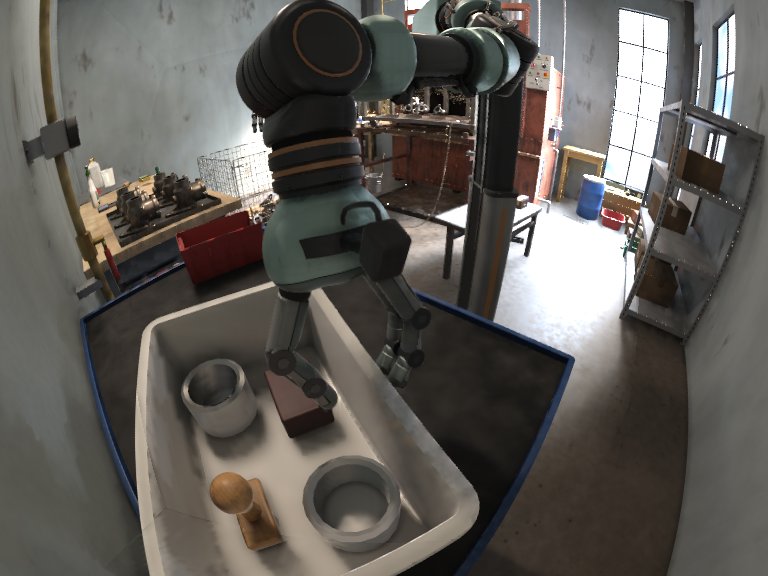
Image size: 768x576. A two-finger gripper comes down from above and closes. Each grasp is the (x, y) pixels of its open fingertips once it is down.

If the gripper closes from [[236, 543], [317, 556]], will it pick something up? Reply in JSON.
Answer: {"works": false, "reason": "misses"}

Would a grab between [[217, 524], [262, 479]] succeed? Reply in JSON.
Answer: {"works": true}

